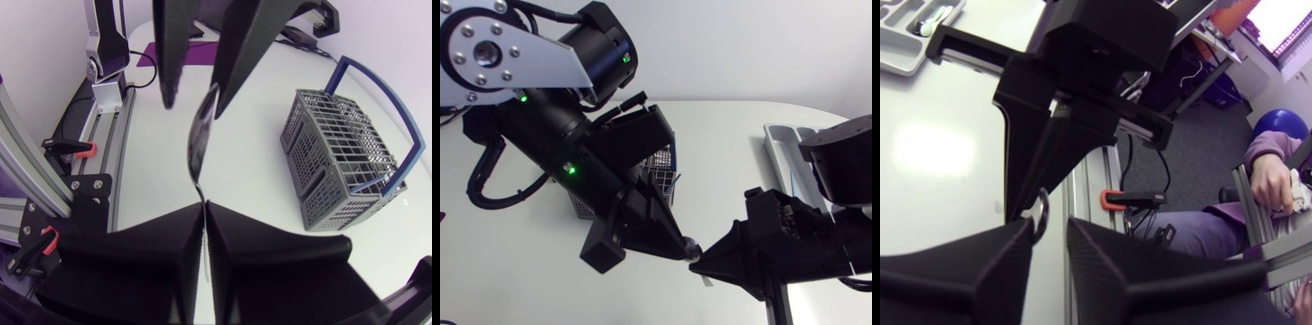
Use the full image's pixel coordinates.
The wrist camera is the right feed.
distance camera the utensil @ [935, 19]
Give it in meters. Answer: ~0.417m
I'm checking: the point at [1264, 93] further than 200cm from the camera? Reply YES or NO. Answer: YES
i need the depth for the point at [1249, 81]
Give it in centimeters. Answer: ~293.9cm
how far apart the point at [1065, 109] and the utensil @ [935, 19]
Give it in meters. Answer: ~0.491m
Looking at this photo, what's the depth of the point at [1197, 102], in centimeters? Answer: ~239.6cm
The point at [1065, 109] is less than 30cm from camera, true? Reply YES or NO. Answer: YES
